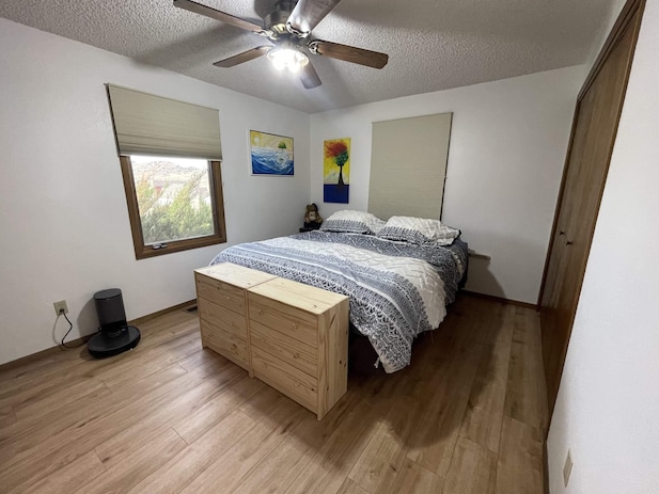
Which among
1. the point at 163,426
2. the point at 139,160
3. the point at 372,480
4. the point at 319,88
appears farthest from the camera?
the point at 319,88

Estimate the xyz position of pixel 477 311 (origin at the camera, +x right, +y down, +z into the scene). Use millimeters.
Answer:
(1577, 683, 2862)

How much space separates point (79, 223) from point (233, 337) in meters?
1.58

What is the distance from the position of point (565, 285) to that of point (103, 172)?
136 inches

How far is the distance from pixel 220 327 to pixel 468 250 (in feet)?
8.88

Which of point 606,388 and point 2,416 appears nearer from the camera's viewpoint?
point 606,388

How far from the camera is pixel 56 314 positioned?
2099 millimetres

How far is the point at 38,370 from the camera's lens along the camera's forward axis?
1.92 meters

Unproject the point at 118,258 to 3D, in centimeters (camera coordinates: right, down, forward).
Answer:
(-189, 11, 239)

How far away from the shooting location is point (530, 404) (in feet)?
5.41

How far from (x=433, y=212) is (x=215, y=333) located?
2.66 m

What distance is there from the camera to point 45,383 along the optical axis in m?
1.80

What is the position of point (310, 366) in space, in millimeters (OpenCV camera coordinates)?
(-109, 672, 1501)

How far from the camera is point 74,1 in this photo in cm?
155

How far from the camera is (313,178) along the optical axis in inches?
166

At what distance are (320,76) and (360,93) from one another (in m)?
0.65

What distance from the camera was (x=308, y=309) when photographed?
142cm

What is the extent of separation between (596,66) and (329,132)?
2783mm

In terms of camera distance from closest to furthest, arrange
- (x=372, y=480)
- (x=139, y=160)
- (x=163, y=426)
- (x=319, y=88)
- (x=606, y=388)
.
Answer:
(x=606, y=388) < (x=372, y=480) < (x=163, y=426) < (x=139, y=160) < (x=319, y=88)

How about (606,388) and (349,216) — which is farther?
(349,216)

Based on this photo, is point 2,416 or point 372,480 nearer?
point 372,480

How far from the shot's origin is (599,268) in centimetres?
103

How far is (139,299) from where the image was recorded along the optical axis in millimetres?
2561
